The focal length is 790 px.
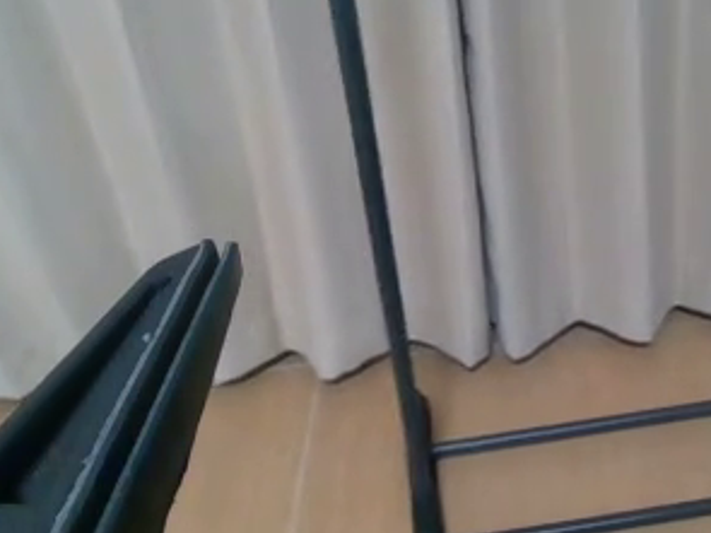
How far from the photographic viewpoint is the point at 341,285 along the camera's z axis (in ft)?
3.790

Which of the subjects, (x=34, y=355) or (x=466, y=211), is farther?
(x=34, y=355)

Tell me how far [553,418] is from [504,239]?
10.22 inches

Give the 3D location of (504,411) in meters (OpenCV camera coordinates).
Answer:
(0.212, 0.206, 1.112)

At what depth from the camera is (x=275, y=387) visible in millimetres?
1258

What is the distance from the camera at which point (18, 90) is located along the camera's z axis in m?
1.061

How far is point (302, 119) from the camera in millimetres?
1020

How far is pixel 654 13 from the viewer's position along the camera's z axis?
0.923m

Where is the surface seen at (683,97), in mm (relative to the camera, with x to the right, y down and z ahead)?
(427, -222, 1002)

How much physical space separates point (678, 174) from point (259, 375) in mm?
706

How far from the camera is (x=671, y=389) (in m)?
1.081

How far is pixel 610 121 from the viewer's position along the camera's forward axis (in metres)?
0.999

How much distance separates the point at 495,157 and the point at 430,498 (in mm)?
437

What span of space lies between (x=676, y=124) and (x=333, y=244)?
1.610 ft

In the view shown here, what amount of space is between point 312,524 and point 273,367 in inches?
13.12

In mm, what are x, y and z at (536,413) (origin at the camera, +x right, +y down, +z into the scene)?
(254, 207, 1096)

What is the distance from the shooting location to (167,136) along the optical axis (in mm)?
1054

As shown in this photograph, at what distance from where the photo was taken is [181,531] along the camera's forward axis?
1.053m

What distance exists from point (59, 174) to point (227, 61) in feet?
0.946
